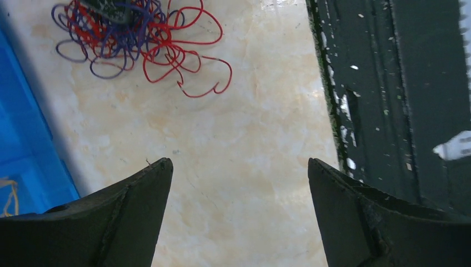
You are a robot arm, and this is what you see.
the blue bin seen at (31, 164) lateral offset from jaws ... left 19.7 cm
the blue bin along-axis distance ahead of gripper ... 4.1 cm
